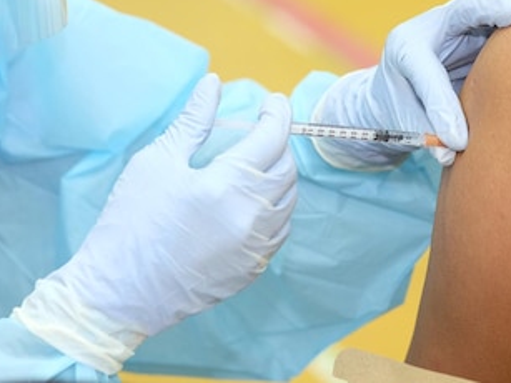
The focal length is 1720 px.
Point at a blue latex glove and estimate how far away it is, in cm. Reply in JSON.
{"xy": [170, 235], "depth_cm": 87.4}
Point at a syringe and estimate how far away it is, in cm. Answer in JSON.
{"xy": [352, 134], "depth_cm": 91.8}
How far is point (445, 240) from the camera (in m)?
0.83
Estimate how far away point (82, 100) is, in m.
0.97
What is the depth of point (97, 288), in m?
0.86
